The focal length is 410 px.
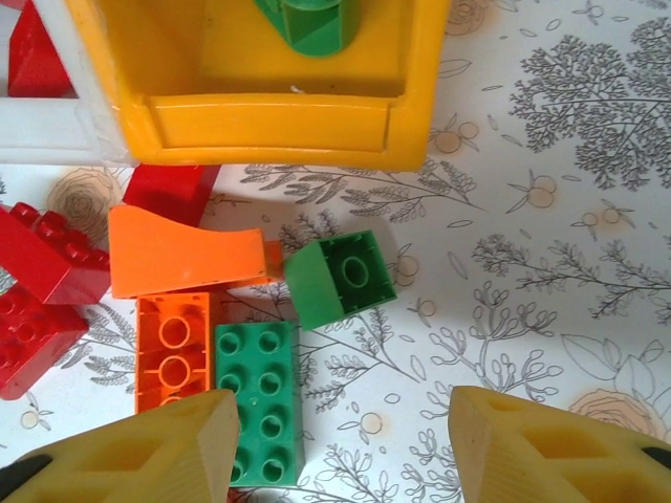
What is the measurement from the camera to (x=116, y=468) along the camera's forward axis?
6.9 cm

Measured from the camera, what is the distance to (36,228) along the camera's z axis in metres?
0.173

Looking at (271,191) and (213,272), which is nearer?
(213,272)

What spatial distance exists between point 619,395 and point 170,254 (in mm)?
191

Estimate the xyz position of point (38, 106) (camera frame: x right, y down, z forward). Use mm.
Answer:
(-121, -58, 162)

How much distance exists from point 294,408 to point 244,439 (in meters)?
0.022

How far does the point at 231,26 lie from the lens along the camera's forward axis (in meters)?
0.203

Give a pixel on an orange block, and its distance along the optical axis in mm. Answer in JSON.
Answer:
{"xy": [171, 351], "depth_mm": 172}

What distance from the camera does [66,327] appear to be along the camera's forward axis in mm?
181

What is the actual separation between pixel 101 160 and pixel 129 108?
0.103 ft

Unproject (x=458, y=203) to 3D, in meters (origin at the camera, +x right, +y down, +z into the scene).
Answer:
(0.054, -0.021, 0.184)

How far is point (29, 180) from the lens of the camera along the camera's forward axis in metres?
0.207

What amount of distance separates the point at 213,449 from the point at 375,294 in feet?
0.328

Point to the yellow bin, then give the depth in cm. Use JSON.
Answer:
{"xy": [274, 121], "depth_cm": 15.4}

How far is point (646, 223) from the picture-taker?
0.174 m

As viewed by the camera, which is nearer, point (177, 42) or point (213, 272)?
point (213, 272)

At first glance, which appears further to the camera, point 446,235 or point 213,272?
point 446,235

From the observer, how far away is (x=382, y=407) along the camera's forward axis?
0.175 m

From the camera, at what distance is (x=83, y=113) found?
158 mm

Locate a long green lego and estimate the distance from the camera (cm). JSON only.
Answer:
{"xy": [259, 398], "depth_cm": 16.2}
